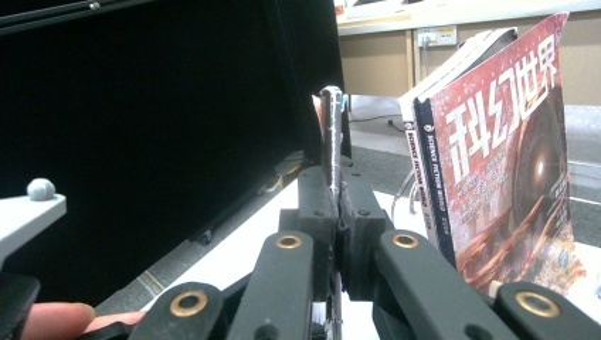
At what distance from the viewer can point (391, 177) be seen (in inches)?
64.11

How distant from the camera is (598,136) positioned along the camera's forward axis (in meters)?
1.536

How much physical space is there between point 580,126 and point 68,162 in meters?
2.361

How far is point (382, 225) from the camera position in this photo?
78 millimetres

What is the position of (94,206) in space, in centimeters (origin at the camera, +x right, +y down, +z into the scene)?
(-73.2, 12.6, 108.7)

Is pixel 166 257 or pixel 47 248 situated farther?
pixel 166 257

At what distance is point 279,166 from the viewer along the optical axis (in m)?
1.751

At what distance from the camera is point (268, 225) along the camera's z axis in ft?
1.656

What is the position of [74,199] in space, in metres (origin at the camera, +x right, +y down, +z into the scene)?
(-0.766, 0.097, 1.038)

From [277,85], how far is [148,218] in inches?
33.78

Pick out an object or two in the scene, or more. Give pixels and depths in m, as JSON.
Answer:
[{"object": "thin strip", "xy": [333, 128], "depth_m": 0.096}, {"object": "red science-fiction magazine", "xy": [512, 157], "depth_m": 0.208}]

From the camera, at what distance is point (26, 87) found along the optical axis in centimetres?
88.2

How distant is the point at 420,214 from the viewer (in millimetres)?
455

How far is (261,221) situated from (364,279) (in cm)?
44.8

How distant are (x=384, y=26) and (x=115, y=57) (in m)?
1.177

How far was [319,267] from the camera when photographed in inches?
3.16

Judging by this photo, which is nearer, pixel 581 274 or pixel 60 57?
pixel 581 274

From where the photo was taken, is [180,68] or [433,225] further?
[180,68]
